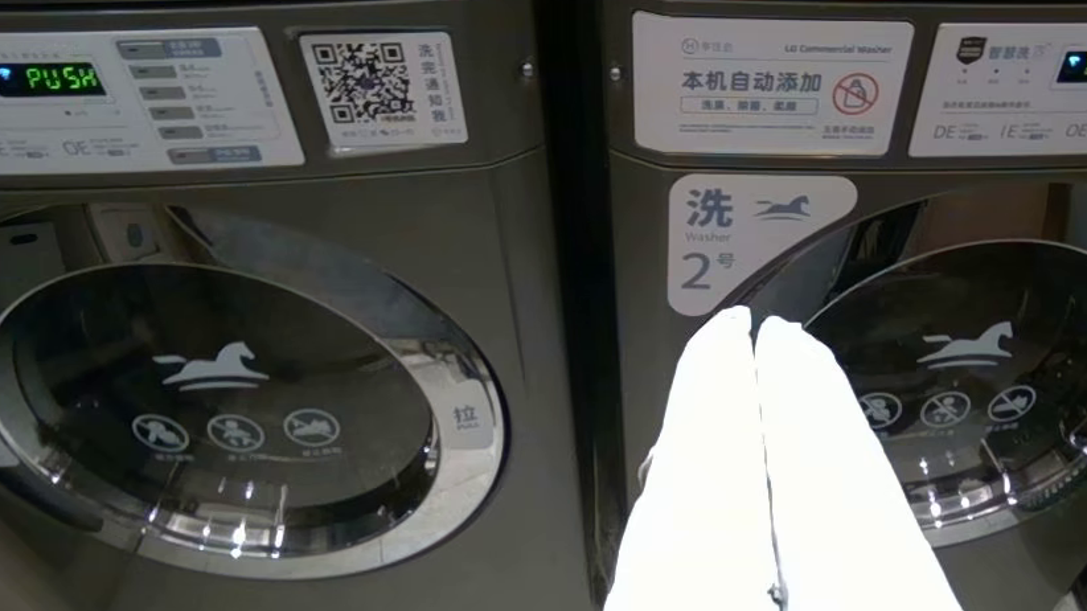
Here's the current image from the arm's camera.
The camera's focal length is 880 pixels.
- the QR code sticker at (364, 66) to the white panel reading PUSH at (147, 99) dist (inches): 5.9
